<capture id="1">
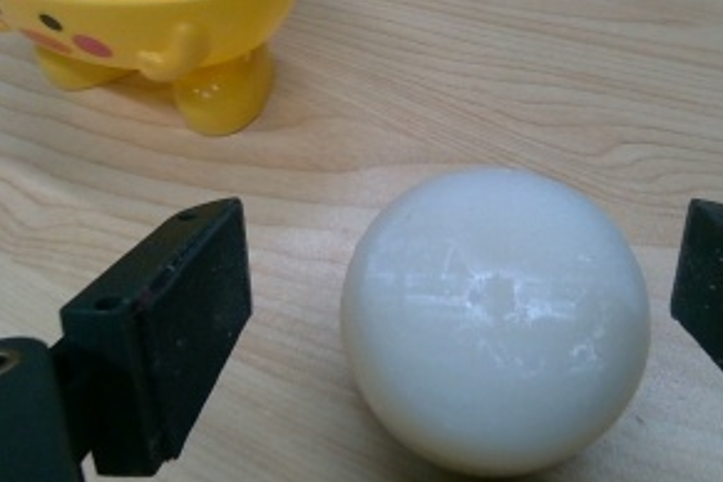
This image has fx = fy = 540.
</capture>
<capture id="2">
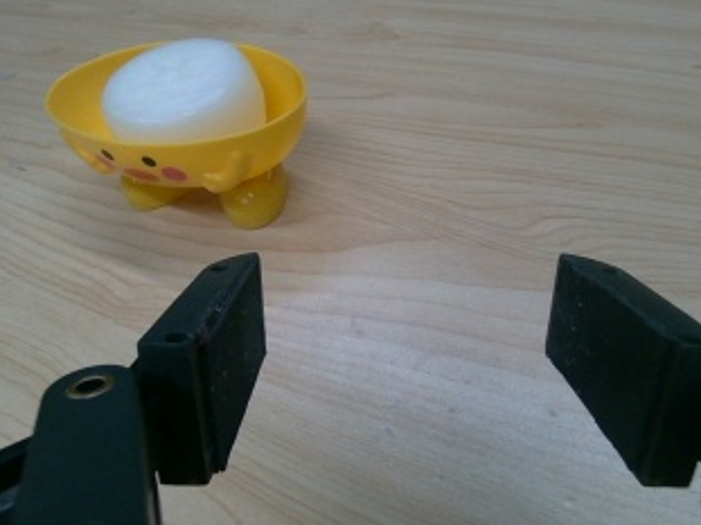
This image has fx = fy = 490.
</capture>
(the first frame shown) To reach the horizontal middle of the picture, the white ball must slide left.
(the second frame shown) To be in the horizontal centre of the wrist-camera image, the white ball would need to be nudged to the right.
